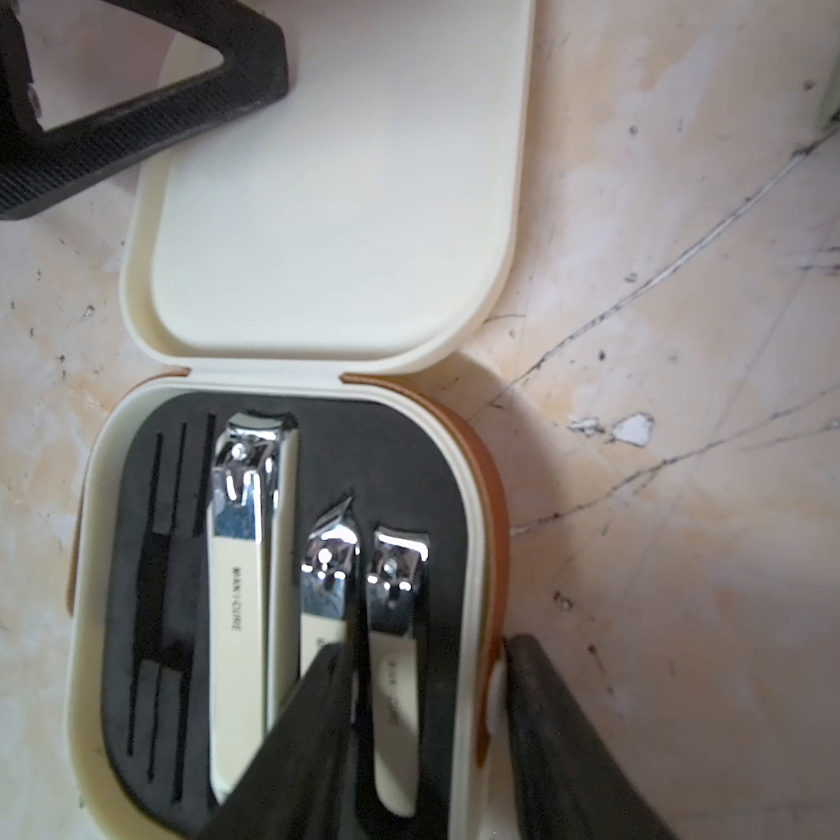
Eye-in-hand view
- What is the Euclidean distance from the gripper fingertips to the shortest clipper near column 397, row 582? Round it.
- 2 cm
